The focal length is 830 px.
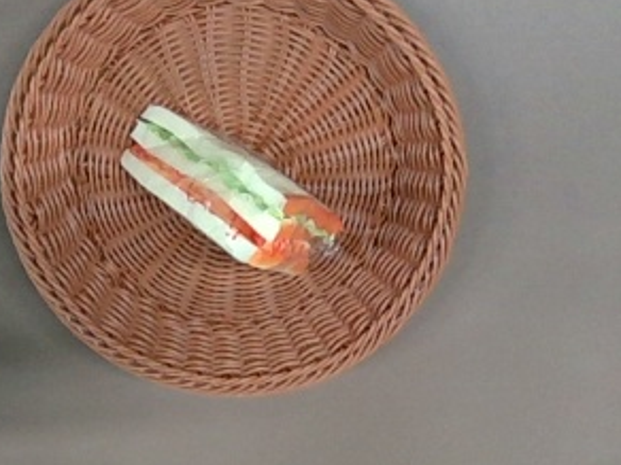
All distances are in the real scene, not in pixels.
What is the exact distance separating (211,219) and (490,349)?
26.5cm

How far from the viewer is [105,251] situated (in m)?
0.570

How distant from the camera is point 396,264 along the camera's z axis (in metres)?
0.564

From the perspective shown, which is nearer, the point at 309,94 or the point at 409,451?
the point at 309,94

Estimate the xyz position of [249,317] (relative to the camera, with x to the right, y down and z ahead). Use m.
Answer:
(-0.044, 0.062, 0.590)

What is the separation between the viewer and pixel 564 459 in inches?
26.11

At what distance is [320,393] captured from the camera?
63.1cm

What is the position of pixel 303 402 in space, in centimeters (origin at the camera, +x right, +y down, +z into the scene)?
(-0.7, 13.2, 63.3)

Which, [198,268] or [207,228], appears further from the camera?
[198,268]

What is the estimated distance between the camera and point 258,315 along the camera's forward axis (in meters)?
0.590

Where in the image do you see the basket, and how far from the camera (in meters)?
[200, 26], 0.537 meters

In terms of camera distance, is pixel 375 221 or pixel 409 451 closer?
pixel 375 221

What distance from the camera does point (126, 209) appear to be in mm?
564

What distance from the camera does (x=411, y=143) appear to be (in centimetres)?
55.3

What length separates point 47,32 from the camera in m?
0.489

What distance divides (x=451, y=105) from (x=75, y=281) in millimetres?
270

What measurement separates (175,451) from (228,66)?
30.1 centimetres

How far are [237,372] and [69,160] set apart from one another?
0.605ft
